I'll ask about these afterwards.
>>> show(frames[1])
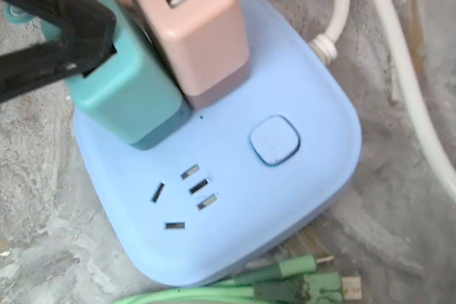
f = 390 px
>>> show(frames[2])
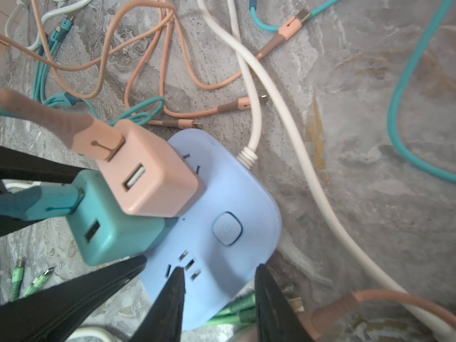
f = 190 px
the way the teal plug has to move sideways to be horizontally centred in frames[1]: right.
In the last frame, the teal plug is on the left.
